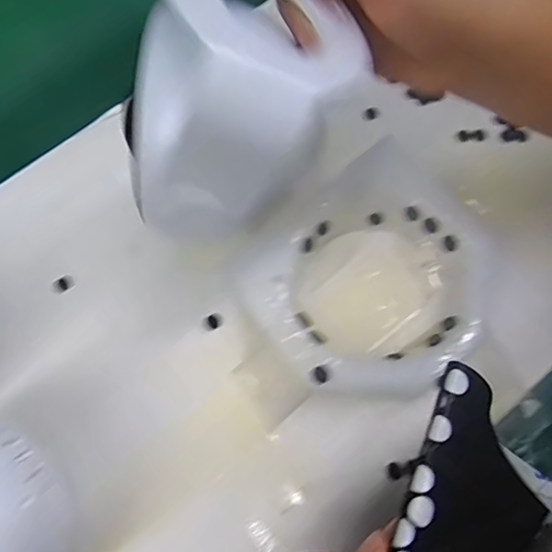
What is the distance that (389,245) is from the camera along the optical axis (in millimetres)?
362

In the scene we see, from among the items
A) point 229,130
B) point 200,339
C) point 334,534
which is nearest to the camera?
point 229,130

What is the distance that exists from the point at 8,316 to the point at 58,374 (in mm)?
54

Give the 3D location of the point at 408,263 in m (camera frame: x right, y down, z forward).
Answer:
(0.088, -0.008, 0.355)

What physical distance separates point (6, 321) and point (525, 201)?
372 millimetres

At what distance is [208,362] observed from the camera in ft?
1.13

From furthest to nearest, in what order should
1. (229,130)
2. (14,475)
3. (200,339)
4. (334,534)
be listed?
(200,339), (334,534), (14,475), (229,130)

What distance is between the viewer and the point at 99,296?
363 mm

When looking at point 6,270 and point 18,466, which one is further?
point 6,270

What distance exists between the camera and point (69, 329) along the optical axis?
357 millimetres

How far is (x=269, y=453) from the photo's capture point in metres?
0.32

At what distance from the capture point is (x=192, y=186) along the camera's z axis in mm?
208

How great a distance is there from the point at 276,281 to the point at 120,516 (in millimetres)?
175

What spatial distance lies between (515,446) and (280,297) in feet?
0.54

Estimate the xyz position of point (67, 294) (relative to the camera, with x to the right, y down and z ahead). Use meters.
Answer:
(-0.142, 0.013, 0.364)

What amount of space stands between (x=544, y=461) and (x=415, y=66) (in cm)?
23.4

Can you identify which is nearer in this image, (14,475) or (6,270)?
(14,475)

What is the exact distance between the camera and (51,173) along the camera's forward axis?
0.38 meters

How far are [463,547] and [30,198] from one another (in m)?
0.35

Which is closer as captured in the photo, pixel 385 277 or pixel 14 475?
pixel 14 475

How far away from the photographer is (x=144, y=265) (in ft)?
1.19

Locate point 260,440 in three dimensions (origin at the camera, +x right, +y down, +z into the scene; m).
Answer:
(-0.009, 0.100, 0.325)

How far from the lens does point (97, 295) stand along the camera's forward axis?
0.36 meters
